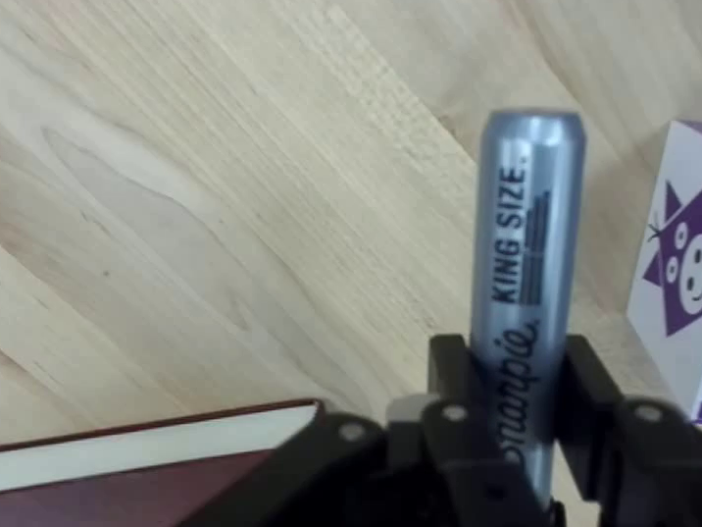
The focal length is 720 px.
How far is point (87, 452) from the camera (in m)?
0.320
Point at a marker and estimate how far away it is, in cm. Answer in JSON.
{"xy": [531, 155], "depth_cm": 14.1}
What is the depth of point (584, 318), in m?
0.302
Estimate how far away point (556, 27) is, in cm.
25.5
